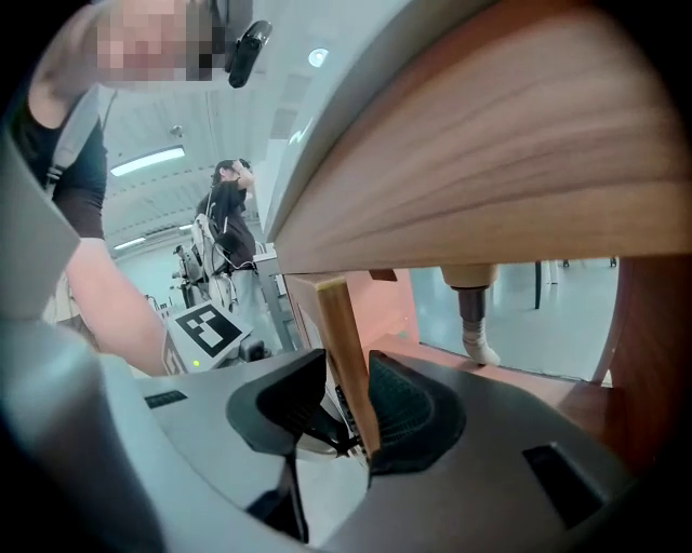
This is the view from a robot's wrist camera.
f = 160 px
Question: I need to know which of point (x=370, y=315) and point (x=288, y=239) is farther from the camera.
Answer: point (x=370, y=315)

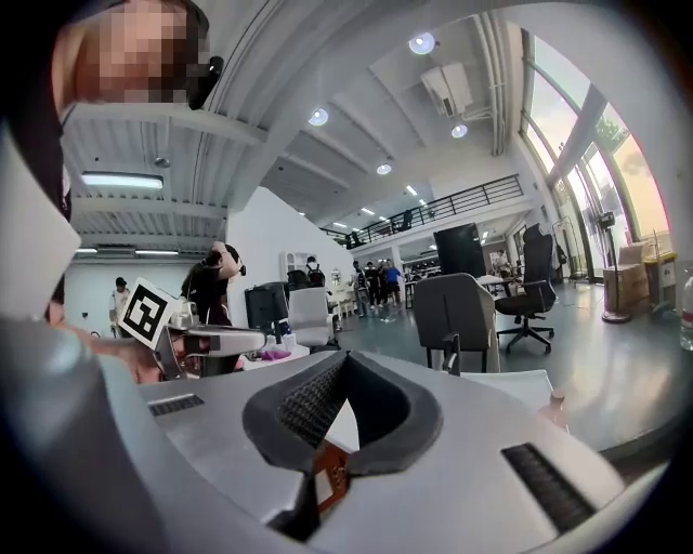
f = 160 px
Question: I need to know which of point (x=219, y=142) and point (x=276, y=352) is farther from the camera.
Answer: point (x=219, y=142)

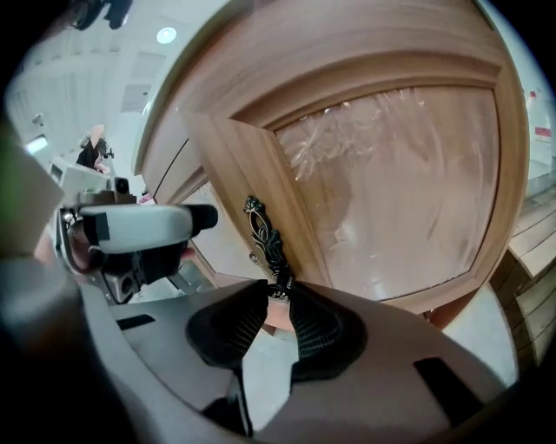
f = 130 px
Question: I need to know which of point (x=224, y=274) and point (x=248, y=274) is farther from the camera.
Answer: point (x=224, y=274)

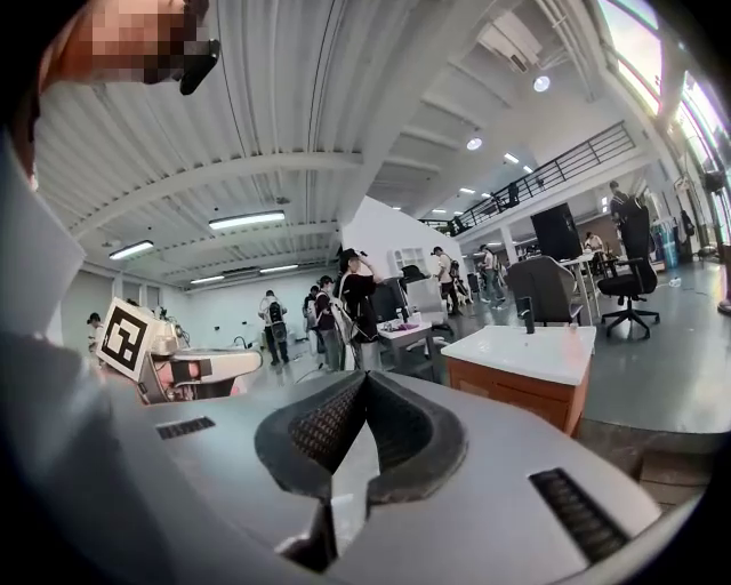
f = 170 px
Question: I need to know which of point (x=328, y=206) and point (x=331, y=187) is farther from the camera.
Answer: point (x=328, y=206)

